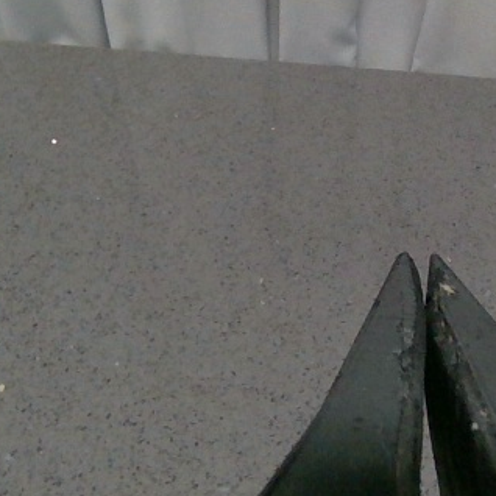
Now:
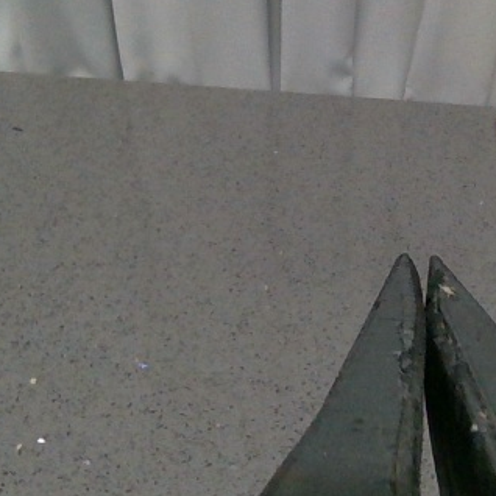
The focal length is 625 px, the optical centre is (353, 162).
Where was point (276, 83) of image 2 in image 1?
[274, 51]
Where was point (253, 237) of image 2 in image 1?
[248, 224]
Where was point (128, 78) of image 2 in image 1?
[115, 46]
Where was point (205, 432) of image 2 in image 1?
[191, 449]
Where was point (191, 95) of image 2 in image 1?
[182, 66]
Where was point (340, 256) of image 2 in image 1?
[343, 245]
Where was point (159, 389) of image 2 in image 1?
[142, 397]
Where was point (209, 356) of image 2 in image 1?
[198, 359]
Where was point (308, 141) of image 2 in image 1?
[308, 116]
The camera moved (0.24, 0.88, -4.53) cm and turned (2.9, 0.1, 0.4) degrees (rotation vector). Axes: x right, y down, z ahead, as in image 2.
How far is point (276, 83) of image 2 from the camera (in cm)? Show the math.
In image 1: (274, 51)
Lens distortion: small
Corrected for the turn = (274, 51) rotated by (-2.9, -0.1, -0.4) degrees = (273, 84)
Shift in x = 273 - 276 = -3 px, too small to triangulate
Depth by eye ≈ 73.2 cm
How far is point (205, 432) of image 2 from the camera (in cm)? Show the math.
In image 1: (191, 449)
Lens distortion: small
Corrected for the turn = (191, 449) rotated by (-2.9, -0.1, -0.4) degrees = (188, 490)
Shift in y = 490 - 432 = 58 px
Pixels from centre = 490 - 162 = 328 px
Depth = (focal length × move down - pixels from centre × move ahead) / shift = (625 × 0.88 - 328 × (-4.53)) / 58 = (550 - (-1485.84)) / 58 = 2035.84 / 58 = 35.1 cm
